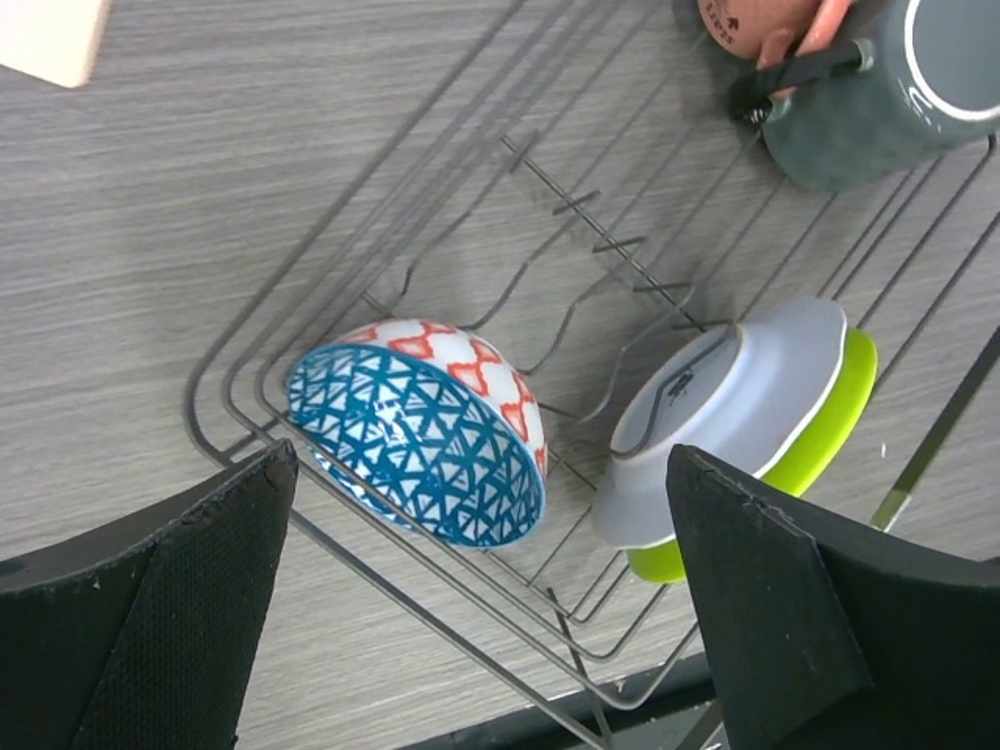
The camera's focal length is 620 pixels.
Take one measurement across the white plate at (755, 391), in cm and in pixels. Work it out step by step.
Actual span ≈ 14.3 cm
Edges: (598, 535), (831, 302)
Span in pixels = √((831 - 598)² + (535 - 302)²) = 330 px
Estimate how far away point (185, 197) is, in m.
0.30
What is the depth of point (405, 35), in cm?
32.0
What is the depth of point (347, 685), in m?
0.33
